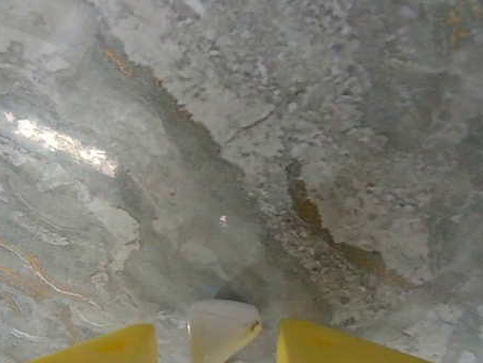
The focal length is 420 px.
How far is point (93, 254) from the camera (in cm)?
9.6
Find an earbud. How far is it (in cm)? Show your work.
Pixel: (222, 326)
Edges: (189, 319), (235, 353)
Apparent span = sqrt((235 - 189)^2 + (353 - 319)^2) = 57 px
Physical span ≈ 1.3 cm
Depth = focal length * physical span / apparent span = 420 * 1.3 / 57 = 9.6 cm
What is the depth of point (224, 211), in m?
0.086
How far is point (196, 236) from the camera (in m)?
0.090
